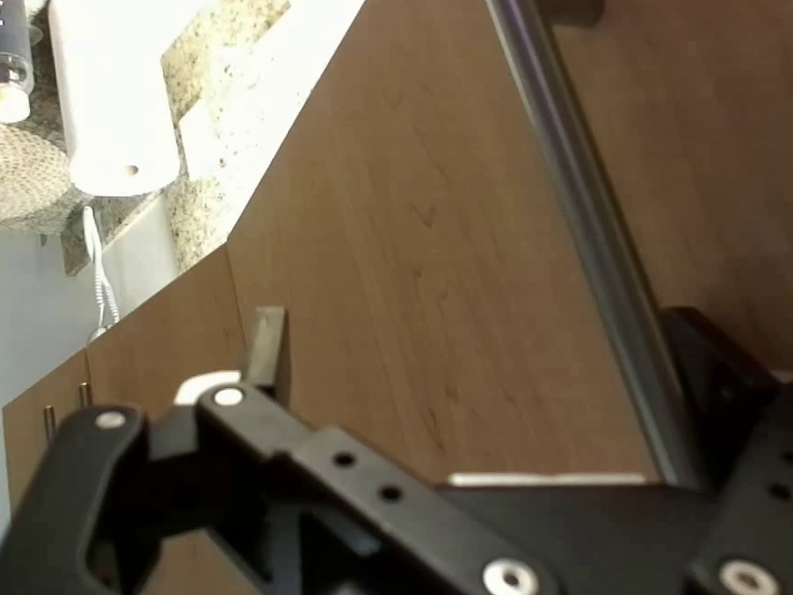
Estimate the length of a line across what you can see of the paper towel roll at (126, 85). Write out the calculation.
Real size ≈ 15.3 cm
Edge pixels: (59, 95), (164, 80)
Size in the image = √((164 - 59)² + (95 - 80)²) = 106 px
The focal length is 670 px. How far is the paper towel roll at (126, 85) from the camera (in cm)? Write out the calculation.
Distance from the camera = focal length · real size / size in the image = 670 · 15.3 / 106 = 96.7 cm
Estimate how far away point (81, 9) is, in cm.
100.6
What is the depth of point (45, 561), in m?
0.080
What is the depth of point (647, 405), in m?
0.132
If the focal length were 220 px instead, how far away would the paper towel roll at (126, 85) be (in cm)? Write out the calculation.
Distance from the camera = focal length · real size / size in the image = 220 · 15.3 / 106 = 31.8 cm
